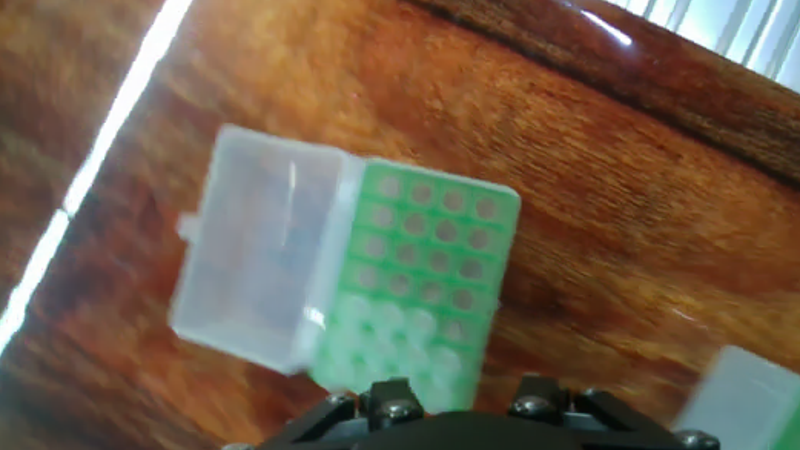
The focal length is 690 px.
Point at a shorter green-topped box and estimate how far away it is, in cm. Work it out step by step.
Pixel: (341, 278)
Edges: (315, 378), (363, 159)
Apparent size = sqrt((363 - 315)^2 + (378 - 159)^2) = 224 px
Real size ≈ 11.8 cm
Depth = focal length * real size / apparent size = 690 * 11.8 / 224 = 36.3 cm
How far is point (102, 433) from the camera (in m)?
0.500
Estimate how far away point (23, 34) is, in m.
0.498
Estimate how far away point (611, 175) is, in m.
0.505
